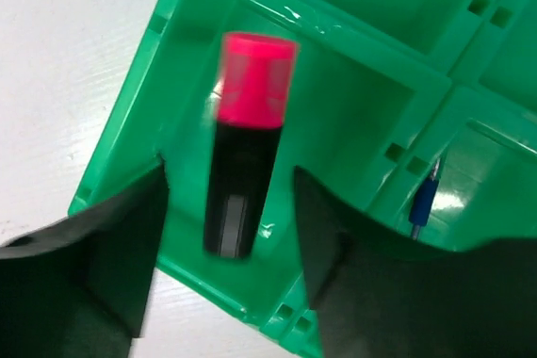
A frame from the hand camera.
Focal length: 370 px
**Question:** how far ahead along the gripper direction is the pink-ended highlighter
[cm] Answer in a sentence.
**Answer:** The forward offset of the pink-ended highlighter from the gripper's fingertips along the approach axis is 2.3 centimeters.

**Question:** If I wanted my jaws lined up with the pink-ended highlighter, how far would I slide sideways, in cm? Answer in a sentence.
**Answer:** The side-to-side move that centers the gripper on the pink-ended highlighter is 1.1 centimeters right.

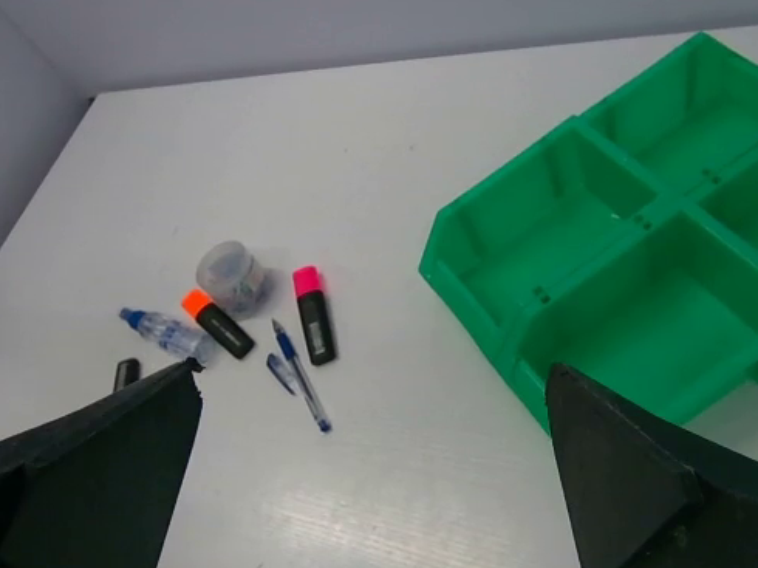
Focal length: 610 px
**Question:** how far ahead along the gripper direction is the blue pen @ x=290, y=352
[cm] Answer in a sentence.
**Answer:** The forward offset of the blue pen @ x=290, y=352 from the gripper's fingertips along the approach axis is 25.0 centimeters.

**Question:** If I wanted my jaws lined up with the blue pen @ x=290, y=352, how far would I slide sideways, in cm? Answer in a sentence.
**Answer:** The side-to-side move that centers the gripper on the blue pen @ x=290, y=352 is 9.4 centimeters left.

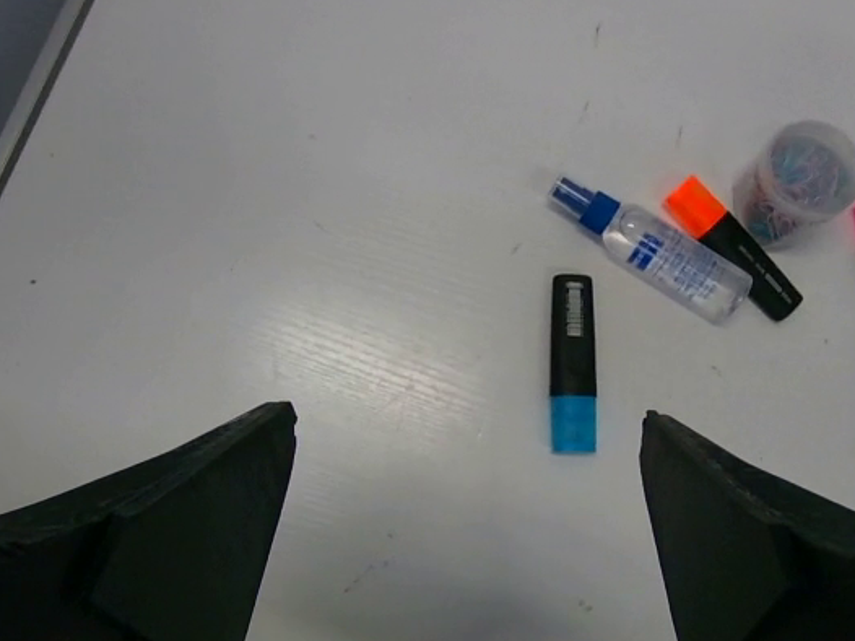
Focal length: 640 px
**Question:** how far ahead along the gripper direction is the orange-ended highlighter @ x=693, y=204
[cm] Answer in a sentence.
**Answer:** The forward offset of the orange-ended highlighter @ x=693, y=204 from the gripper's fingertips along the approach axis is 23.5 centimeters.

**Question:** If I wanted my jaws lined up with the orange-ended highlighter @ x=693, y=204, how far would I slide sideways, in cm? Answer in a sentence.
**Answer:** The side-to-side move that centers the gripper on the orange-ended highlighter @ x=693, y=204 is 12.8 centimeters right.

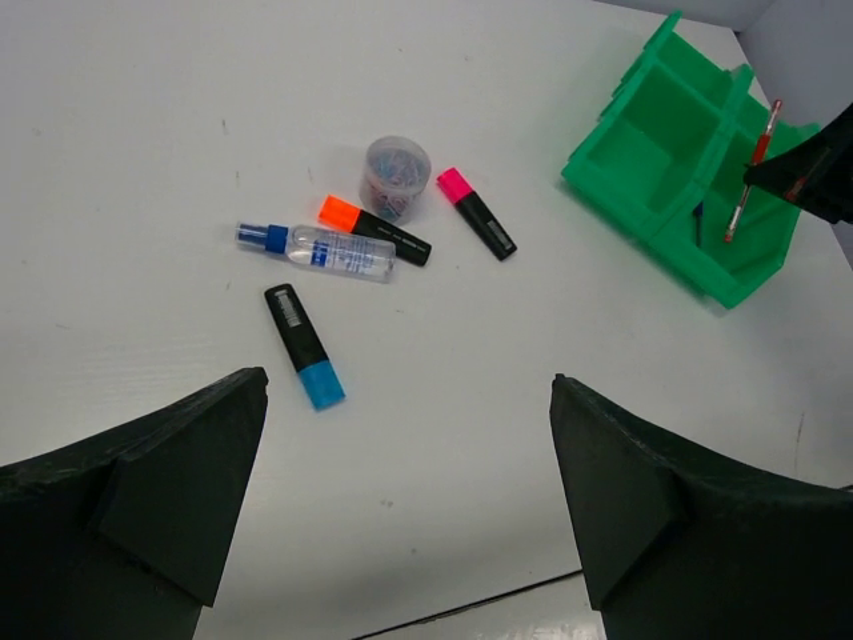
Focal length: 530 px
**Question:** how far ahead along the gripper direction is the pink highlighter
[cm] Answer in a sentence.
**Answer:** The forward offset of the pink highlighter from the gripper's fingertips along the approach axis is 34.8 centimeters.

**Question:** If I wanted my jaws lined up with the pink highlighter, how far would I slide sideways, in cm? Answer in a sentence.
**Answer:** The side-to-side move that centers the gripper on the pink highlighter is 3.1 centimeters right.

